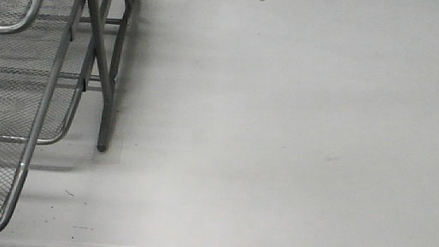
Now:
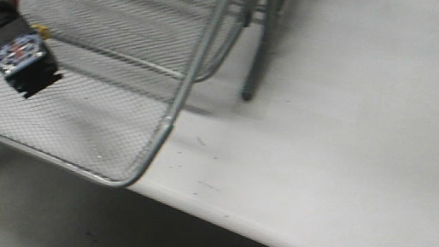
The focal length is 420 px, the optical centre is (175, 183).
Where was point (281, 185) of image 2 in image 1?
[145, 212]
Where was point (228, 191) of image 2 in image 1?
[102, 228]
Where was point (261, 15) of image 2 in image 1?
[98, 84]
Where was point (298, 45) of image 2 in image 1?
[135, 102]
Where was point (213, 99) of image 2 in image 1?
[73, 156]
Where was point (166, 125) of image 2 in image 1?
[19, 168]
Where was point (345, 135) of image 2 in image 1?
[187, 161]
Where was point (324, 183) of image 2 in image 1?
[180, 201]
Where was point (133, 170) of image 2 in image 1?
out of view
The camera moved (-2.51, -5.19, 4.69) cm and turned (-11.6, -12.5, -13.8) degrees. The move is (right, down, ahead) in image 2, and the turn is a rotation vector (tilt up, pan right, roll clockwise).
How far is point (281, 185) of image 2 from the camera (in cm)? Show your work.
Same point in image 1: (145, 212)
Lens distortion: small
Corrected for the turn = (145, 212) rotated by (11.6, 12.5, 13.8) degrees = (241, 130)
Disparity in y = 130 - 185 = -55 px
Pixels from centre = 130 - 183 = -53 px
Depth = (focal length * move down - pixels from centre * move ahead) / disparity = (420 * (-5.19) - (-53) * 4.69) / (-55) = (-2179.8 - (-248.57)) / (-55) = -1931.23 / (-55) = 35.1 cm
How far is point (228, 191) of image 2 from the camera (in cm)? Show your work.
Same point in image 1: (102, 228)
Lens distortion: small
Corrected for the turn = (102, 228) rotated by (11.6, 12.5, 13.8) degrees = (195, 136)
Disparity in y = 136 - 191 = -55 px
Pixels from centre = 136 - 183 = -47 px
Depth = (focal length * move down - pixels from centre * move ahead) / disparity = (420 * (-5.19) - (-47) * 4.69) / (-55) = (-2179.8 - (-220.43)) / (-55) = -1959.37 / (-55) = 35.6 cm
